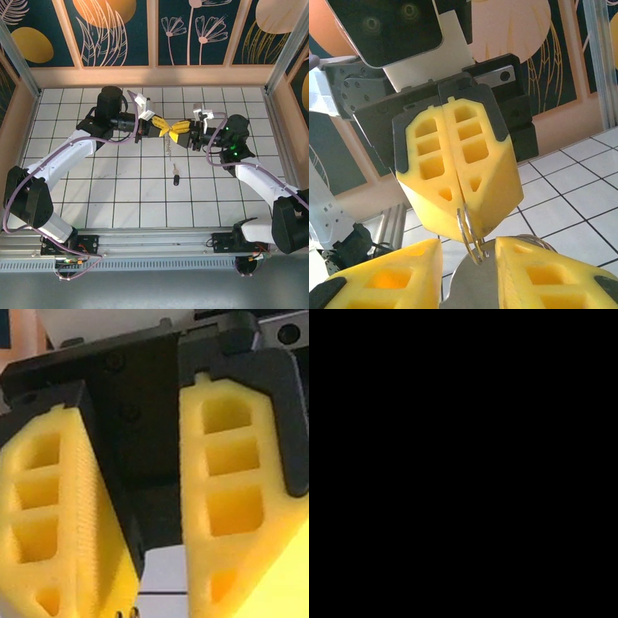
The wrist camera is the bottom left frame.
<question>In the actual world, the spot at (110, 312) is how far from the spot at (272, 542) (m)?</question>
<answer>about 0.09 metres</answer>
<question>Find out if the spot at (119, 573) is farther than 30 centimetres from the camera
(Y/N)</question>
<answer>N</answer>
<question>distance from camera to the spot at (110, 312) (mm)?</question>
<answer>about 159 millimetres</answer>
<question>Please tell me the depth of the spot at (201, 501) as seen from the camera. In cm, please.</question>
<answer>about 11 centimetres</answer>
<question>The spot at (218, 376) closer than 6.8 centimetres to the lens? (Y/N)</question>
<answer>N</answer>
